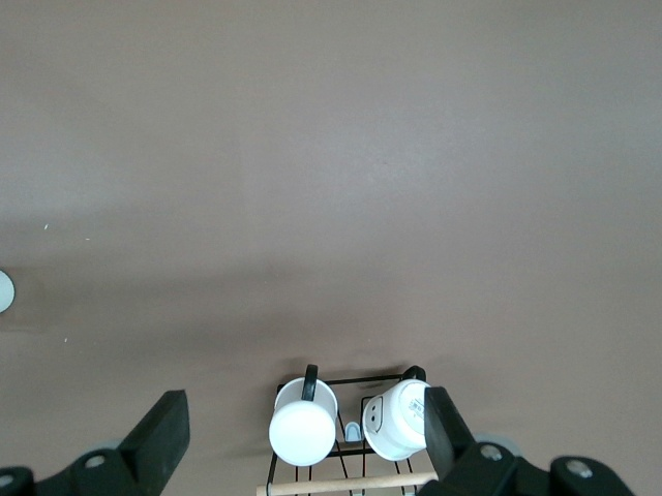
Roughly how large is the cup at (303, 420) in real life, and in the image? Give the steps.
Real size ≈ 12.7 cm
Opposite edges: (300, 465), (307, 366)
Size in the image = √((307 − 300)² + (465 − 366)²) = 99 px
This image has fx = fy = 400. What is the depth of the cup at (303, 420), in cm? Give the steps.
Depth = focal length × real size / size in the image = 400 × 12.7 / 99 = 51.3 cm
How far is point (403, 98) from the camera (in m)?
0.613
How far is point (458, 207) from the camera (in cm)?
63.5
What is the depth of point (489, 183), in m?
0.631
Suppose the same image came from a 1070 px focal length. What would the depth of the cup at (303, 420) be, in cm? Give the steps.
Depth = focal length × real size / size in the image = 1070 × 12.7 / 99 = 137.3 cm
